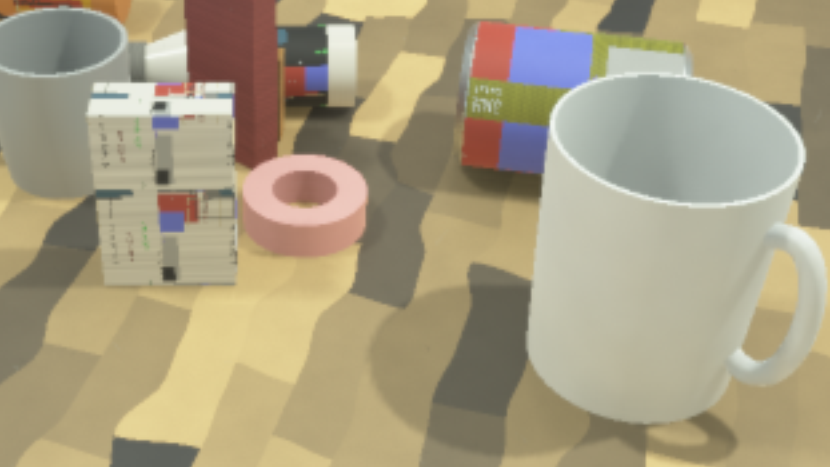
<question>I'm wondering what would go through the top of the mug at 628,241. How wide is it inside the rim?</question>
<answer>3.6 inches</answer>
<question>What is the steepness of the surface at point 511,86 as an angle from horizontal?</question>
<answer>51°</answer>
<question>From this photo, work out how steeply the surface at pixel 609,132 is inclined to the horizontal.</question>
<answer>88°</answer>
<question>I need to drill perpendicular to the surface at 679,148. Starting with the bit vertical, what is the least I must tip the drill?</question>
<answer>88°</answer>
